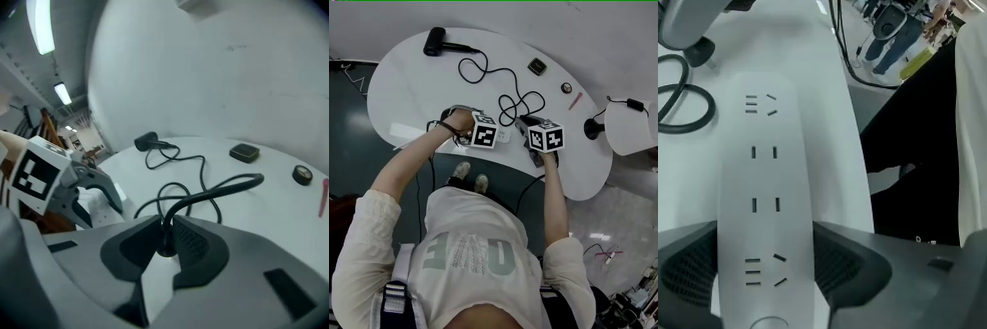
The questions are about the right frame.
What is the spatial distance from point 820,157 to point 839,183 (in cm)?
2.8

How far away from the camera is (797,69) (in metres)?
0.157

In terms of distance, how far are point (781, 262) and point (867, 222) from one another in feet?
0.318

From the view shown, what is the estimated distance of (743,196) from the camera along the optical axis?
0.263ft

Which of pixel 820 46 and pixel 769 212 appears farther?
pixel 820 46

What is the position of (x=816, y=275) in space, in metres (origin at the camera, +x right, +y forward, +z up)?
(0.001, 0.082, -0.065)

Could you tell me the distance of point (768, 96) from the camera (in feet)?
0.312

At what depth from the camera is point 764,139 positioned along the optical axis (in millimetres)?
90

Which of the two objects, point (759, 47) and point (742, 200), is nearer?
point (742, 200)

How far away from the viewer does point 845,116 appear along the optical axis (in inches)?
6.56

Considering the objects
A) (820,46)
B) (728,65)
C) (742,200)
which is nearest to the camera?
(742,200)

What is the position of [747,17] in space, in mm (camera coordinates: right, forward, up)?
(-92, 151, 228)

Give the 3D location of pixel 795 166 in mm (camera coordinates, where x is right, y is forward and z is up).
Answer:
(-17, 96, -1)

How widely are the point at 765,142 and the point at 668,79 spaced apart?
14.7 centimetres

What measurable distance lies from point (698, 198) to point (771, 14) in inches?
11.31

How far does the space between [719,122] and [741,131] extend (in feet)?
0.161

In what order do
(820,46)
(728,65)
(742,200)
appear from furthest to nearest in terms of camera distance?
(820,46) → (728,65) → (742,200)

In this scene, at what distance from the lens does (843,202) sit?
0.469 ft

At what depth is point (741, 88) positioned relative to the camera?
87 millimetres

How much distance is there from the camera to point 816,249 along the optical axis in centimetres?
8.5

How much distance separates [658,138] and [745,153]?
96mm

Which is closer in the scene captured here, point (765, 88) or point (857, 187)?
point (765, 88)

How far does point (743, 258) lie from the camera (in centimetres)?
6.9
